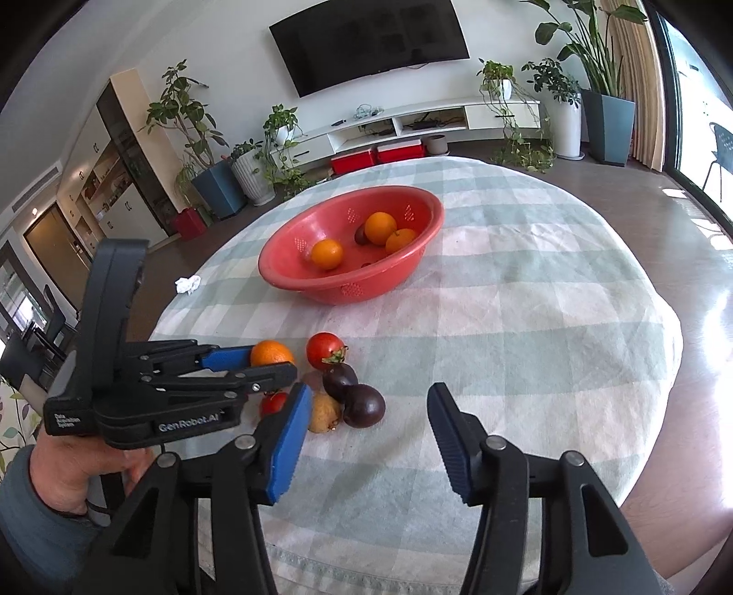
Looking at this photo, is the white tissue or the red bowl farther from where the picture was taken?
the white tissue
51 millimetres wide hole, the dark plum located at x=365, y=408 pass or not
yep
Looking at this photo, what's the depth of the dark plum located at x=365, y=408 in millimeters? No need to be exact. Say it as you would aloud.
one hundred seventy-nine millimetres
